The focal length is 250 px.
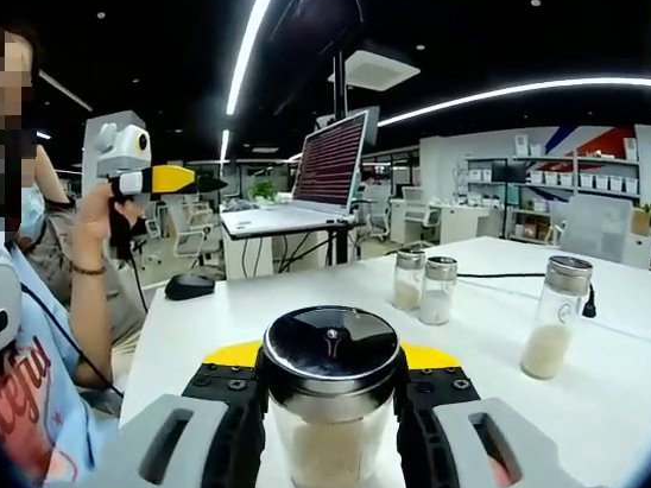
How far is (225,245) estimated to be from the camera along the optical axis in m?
1.94

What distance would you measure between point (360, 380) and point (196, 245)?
2.62 meters

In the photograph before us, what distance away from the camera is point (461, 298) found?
0.39m

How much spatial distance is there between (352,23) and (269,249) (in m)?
1.73

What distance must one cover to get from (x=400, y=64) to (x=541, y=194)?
3487 mm

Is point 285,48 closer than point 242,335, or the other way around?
point 242,335

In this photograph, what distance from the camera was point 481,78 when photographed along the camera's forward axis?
8.238ft

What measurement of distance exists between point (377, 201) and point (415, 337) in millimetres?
2382

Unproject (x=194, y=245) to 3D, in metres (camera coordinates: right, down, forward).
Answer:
(-1.337, 0.024, 2.317)

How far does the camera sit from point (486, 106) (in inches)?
136.77

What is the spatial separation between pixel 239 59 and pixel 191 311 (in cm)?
294.3

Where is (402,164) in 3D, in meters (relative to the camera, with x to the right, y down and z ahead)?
(1.648, -1.709, 5.050)

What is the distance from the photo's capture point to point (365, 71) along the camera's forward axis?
257.0 cm

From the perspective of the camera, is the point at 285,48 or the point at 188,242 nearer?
the point at 285,48

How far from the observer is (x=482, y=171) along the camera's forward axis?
4133 millimetres

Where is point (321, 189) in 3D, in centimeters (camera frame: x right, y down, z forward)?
(-1.1, -14.0, 63.6)

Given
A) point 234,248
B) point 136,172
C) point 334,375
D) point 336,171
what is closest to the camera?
point 334,375

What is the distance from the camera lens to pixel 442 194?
472.2 cm

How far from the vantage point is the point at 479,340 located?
26.0 cm

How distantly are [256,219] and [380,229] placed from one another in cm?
237.5

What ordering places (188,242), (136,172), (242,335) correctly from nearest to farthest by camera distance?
(136,172)
(242,335)
(188,242)

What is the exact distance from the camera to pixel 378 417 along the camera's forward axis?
0.08m

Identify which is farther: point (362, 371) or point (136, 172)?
point (136, 172)
